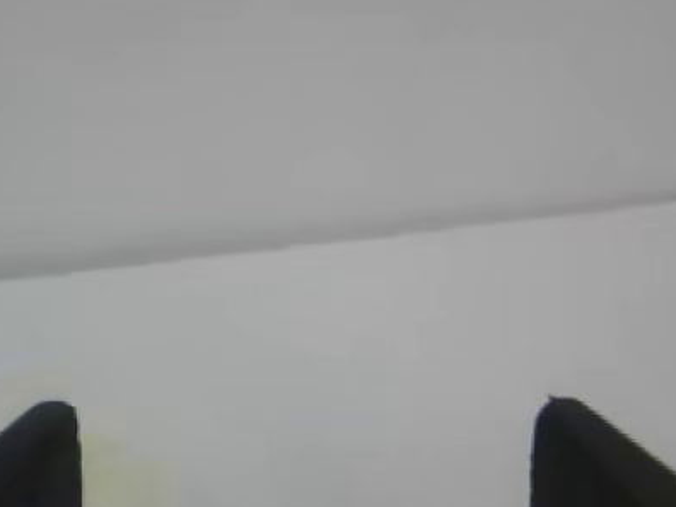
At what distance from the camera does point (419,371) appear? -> Around 438 mm.
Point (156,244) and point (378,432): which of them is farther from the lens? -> Point (156,244).
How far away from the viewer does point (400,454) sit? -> Around 379 mm.
